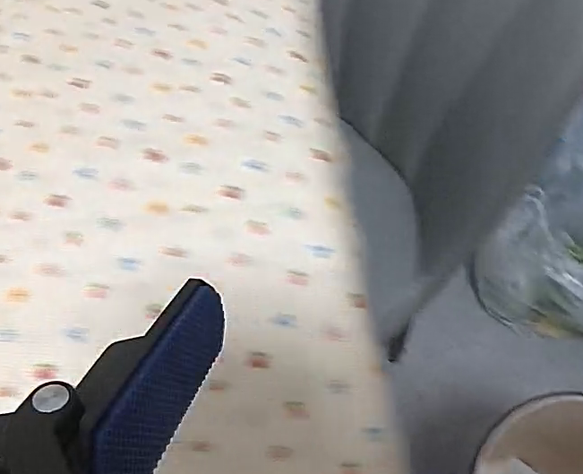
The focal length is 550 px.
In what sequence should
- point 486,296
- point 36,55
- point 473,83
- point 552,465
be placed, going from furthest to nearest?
point 486,296
point 552,465
point 473,83
point 36,55

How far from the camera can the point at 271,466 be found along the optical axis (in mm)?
196

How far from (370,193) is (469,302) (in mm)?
525

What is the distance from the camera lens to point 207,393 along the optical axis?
21.1 centimetres

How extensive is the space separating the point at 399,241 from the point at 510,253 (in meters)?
0.427

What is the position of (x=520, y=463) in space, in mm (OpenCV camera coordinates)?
(295, 334, 685)

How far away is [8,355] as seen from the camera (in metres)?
0.209

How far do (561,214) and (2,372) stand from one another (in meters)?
0.972

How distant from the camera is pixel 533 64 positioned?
1.439 feet

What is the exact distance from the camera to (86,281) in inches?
9.20

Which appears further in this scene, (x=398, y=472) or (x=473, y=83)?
(x=473, y=83)

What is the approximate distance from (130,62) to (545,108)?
1.087 feet

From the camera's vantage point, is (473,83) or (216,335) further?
(473,83)

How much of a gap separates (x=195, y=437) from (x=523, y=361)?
95.1 centimetres

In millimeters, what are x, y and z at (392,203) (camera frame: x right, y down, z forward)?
(122, -40, 659)

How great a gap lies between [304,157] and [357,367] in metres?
0.118

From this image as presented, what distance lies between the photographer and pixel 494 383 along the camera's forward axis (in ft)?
3.197

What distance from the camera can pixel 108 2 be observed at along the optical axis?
0.357 meters

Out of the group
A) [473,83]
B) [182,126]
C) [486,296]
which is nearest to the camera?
[182,126]

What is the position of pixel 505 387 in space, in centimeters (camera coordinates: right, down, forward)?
(38.7, 30.0, 97.0)

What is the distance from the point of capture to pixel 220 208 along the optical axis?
26.4cm

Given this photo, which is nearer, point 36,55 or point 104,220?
point 104,220

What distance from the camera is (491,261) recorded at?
0.999 meters
